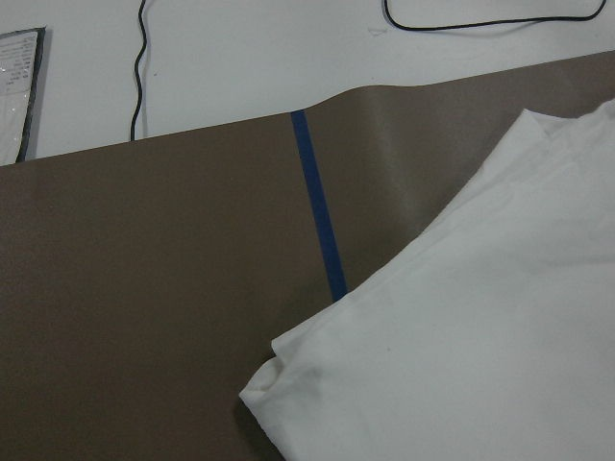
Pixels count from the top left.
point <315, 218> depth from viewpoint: 29.3 cm.
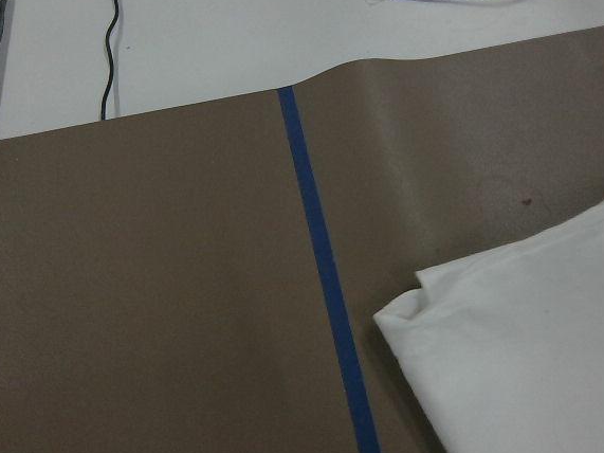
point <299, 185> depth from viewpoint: 29.9 cm.
